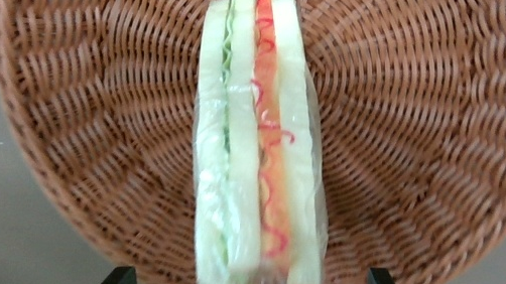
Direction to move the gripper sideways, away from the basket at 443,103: left.
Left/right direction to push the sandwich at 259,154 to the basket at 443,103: right.
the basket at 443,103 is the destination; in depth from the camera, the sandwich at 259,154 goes farther
